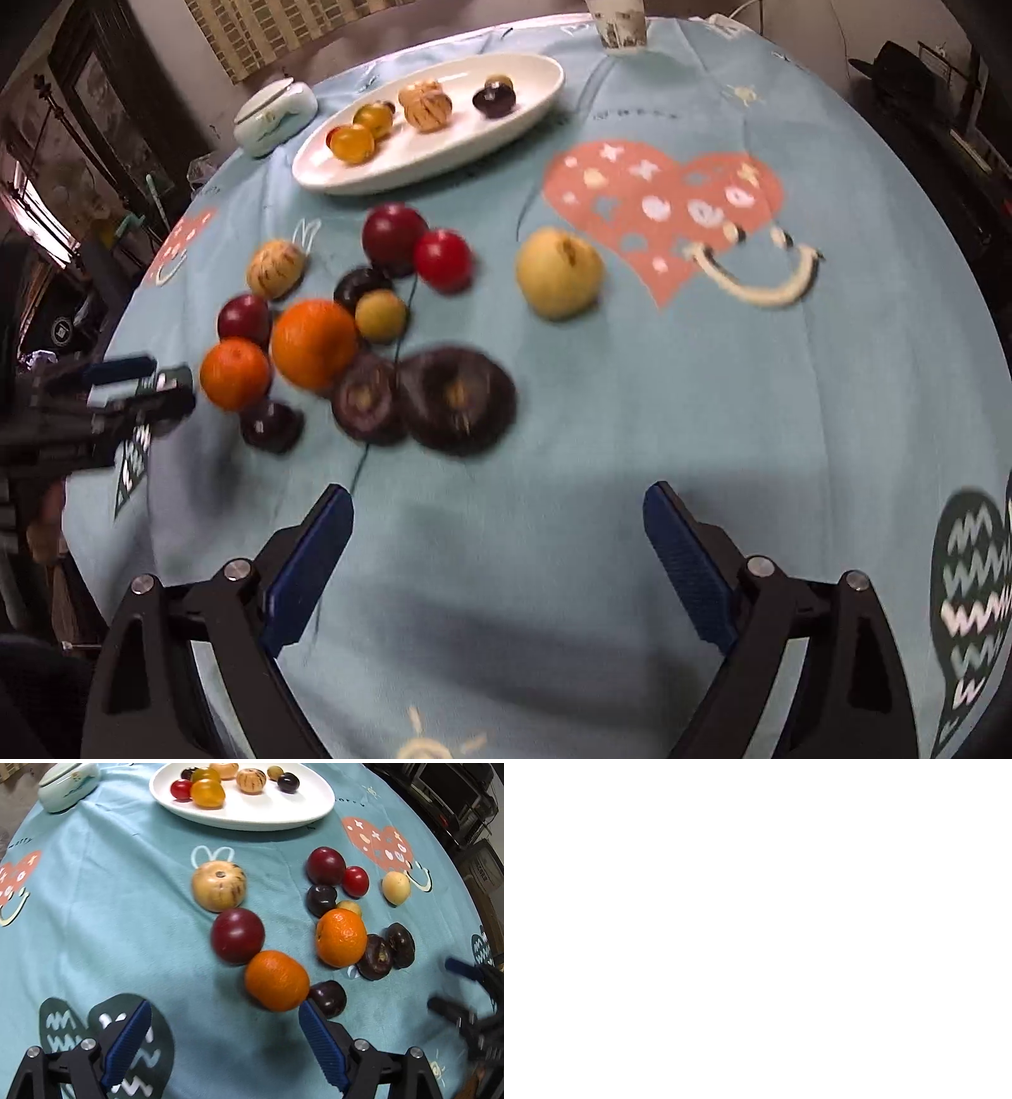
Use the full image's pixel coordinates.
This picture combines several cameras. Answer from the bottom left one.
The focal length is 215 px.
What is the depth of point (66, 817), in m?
0.247
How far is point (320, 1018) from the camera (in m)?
0.091
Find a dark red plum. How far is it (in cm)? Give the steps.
Location: (237, 935)
Edge pixels: (224, 962), (250, 910)
Size in the image = sqrt((250 - 224)^2 + (962 - 910)^2) = 58 px
True size: about 4.0 cm
Depth = focal length * true size / size in the image = 215 * 4.0 / 58 = 14.8 cm
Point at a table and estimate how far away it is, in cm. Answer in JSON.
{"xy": [92, 902], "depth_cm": 18.3}
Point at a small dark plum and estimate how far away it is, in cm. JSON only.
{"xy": [327, 999], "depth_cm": 13.5}
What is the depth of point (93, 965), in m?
0.160
